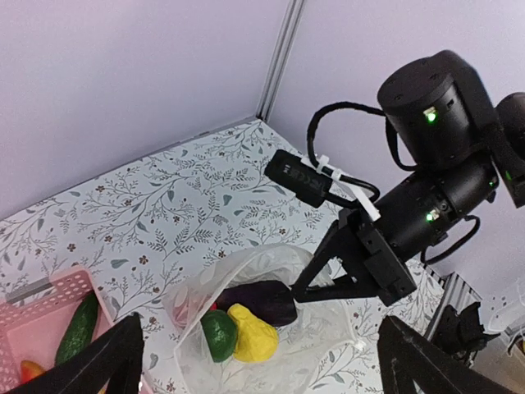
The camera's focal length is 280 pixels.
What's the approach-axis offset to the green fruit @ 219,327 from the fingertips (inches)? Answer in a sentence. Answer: Moving straight along its axis, the tool tip reaches the level of the green fruit @ 219,327 after 6.2 in.
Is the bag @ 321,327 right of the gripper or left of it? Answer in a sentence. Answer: To grasp the bag @ 321,327, the jaws have to slide right.
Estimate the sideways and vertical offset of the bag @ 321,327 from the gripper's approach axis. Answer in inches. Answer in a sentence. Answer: To center the bag @ 321,327 on the tool axis, the gripper moves 4.3 in to the right and 12.6 in down.
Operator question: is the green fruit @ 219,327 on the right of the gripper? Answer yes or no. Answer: No
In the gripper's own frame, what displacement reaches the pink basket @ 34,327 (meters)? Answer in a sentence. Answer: The fingertips will meet the pink basket @ 34,327 after a gripper-frame move of 0.361 m to the left, 0.239 m down and 0.122 m forward.
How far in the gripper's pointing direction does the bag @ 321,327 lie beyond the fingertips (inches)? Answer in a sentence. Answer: Ignoring sideways offset, the bag @ 321,327 is ahead of the fingertips along the tool axis by 9.4 in.
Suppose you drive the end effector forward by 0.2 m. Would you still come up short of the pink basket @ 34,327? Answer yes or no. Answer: No
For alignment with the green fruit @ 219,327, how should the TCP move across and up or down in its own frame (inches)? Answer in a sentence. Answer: To line the gripper up with the green fruit @ 219,327 in its own frame, it should move 2.1 in to the left and 8.1 in down.
